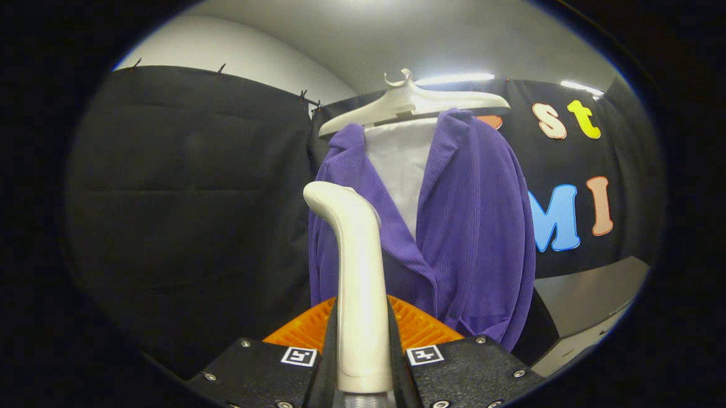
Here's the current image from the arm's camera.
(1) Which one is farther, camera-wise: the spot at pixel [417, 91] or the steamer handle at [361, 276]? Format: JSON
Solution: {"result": "spot at pixel [417, 91]"}
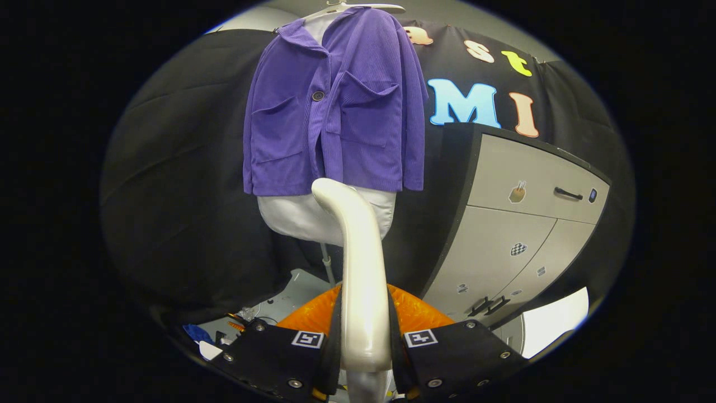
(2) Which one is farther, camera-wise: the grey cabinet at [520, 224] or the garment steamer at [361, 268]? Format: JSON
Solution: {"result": "grey cabinet"}
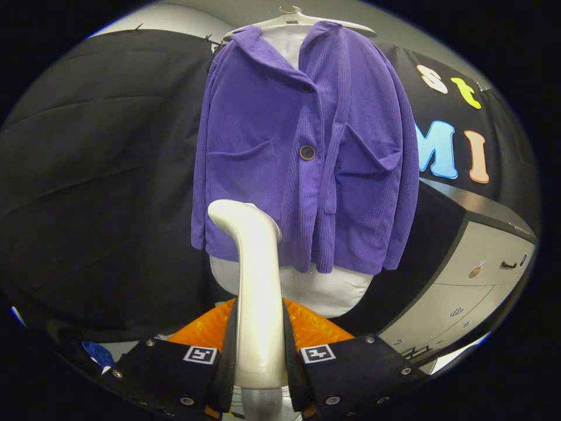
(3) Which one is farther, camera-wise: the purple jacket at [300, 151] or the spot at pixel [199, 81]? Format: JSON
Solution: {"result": "spot at pixel [199, 81]"}
